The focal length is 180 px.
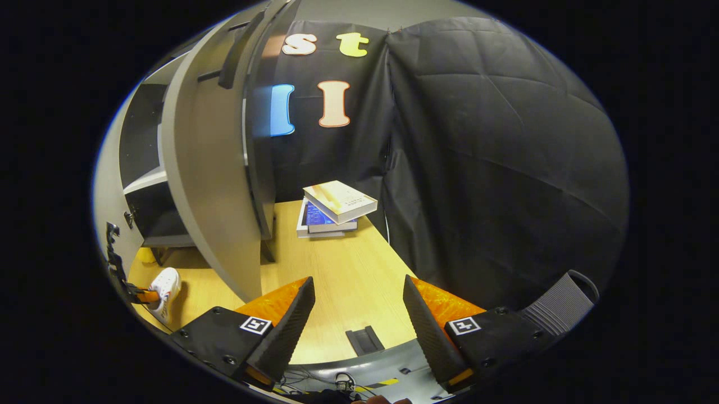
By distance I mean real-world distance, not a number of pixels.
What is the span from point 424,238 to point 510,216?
0.49m

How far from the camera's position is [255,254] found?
0.892ft

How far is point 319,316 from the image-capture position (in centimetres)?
31.8

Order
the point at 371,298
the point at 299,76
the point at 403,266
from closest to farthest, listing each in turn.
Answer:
the point at 371,298
the point at 403,266
the point at 299,76

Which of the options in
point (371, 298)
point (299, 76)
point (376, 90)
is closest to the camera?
point (371, 298)

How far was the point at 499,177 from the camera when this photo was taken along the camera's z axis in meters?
0.42

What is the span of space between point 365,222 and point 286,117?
1.915 ft

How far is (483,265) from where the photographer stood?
1.693ft

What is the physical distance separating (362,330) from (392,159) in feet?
2.83

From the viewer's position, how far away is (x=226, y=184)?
0.18 m

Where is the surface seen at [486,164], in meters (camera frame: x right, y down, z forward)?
(0.398, -0.150, 0.447)

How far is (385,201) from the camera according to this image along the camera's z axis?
98.3 centimetres

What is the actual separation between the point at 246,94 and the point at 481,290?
0.97 metres

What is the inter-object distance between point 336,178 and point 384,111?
1.559 feet

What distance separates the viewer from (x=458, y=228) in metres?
0.62

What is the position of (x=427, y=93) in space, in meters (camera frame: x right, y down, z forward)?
(0.275, -0.523, 0.556)

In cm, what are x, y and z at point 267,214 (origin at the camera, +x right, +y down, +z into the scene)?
(-21.8, 2.1, 38.0)

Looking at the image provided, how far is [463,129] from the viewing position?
0.48m

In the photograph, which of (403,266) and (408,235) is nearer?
(403,266)

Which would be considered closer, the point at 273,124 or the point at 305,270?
the point at 305,270

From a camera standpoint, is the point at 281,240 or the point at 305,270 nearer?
the point at 305,270

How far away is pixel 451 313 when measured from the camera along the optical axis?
7.7cm

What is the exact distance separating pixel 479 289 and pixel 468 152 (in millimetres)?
596
